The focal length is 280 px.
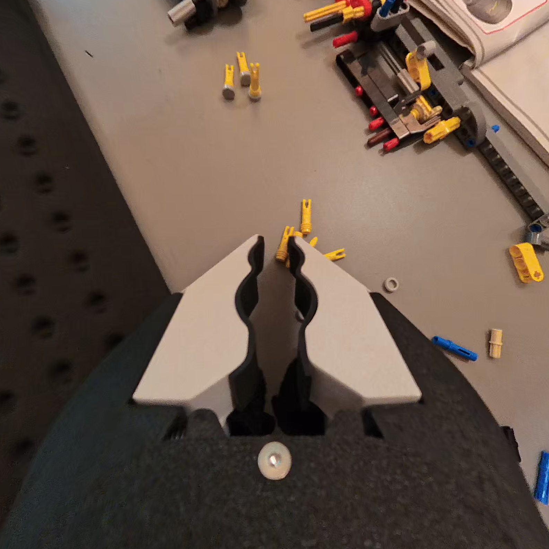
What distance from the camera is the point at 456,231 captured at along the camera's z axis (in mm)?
166

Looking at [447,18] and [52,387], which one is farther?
[447,18]

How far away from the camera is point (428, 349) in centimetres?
7.5

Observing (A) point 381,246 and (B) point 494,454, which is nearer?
(B) point 494,454

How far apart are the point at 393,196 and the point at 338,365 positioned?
132 millimetres

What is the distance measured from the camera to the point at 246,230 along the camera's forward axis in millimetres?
159

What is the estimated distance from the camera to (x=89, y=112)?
16.2cm

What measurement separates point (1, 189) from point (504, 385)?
10.84 inches

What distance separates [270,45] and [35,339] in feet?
0.687

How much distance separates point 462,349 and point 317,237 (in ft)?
0.329

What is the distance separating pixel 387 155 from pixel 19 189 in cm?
19.7

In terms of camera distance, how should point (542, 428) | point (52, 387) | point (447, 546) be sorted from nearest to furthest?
point (447, 546)
point (52, 387)
point (542, 428)

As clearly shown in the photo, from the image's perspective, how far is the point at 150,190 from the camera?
0.158 meters

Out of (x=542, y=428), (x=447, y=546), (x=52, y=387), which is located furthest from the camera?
(x=542, y=428)

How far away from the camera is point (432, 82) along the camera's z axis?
0.170 metres

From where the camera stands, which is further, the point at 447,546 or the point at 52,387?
the point at 52,387

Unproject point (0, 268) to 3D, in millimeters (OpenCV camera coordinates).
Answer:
(-122, -3, 127)

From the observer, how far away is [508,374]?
0.156 m

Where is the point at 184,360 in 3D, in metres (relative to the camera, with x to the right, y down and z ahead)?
(-0.023, 0.022, 0.073)

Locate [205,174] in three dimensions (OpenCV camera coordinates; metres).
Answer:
(-0.040, -0.059, 0.162)

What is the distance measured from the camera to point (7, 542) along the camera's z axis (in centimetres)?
4.6

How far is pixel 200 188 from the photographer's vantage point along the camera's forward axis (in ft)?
0.526

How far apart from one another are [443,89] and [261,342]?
19.1 cm
